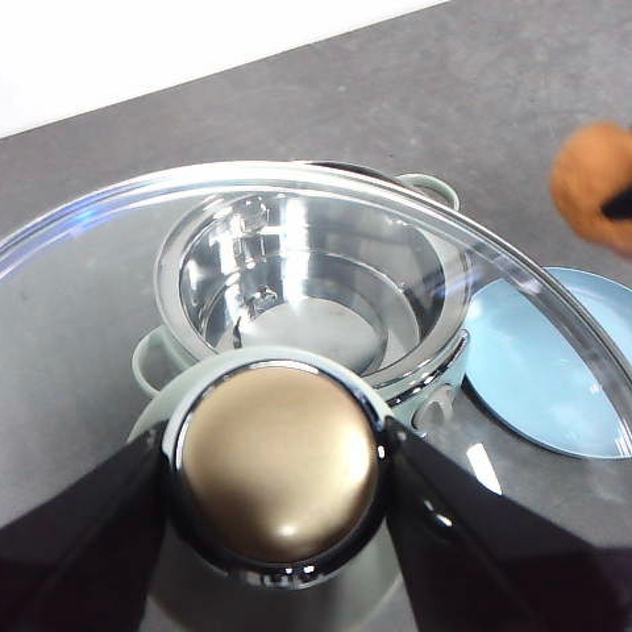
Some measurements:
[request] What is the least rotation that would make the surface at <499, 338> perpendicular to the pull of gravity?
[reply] 2°.
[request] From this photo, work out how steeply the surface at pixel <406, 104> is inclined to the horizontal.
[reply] 0°.
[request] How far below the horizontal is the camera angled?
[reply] 52°.
